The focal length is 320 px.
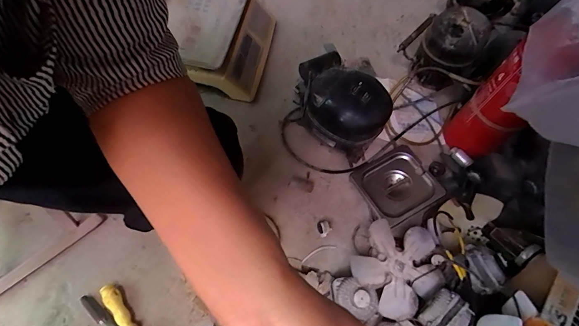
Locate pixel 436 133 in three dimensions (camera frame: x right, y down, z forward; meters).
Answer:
(0.385, -0.079, 0.851)

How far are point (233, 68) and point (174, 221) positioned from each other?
687mm

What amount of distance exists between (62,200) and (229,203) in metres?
0.262

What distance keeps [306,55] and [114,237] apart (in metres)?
0.691

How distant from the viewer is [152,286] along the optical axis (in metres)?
0.640

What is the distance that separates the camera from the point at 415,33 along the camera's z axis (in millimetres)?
823

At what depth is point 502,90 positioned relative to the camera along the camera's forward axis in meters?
0.637

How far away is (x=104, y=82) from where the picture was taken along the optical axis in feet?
0.721

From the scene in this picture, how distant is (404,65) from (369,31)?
16.0 cm

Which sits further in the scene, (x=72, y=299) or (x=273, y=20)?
(x=273, y=20)

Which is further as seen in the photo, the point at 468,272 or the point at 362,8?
the point at 362,8

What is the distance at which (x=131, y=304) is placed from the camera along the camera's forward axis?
0.620 metres

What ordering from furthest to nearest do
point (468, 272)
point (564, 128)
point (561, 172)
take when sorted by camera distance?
point (468, 272)
point (561, 172)
point (564, 128)

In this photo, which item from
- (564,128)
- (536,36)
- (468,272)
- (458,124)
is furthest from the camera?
(458,124)

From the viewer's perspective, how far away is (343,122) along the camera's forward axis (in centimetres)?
65.9

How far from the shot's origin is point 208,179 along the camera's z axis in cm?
19.8

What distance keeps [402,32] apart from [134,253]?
97.2 cm

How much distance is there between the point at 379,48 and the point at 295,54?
253 mm

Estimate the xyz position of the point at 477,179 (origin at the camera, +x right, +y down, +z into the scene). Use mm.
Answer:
(419, 37, 728)

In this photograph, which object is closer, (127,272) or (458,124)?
(127,272)

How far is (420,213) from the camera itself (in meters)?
0.722

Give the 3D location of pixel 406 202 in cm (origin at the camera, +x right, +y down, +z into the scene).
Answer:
(26.5, 9.0, 73.5)

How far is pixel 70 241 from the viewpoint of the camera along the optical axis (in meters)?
0.651
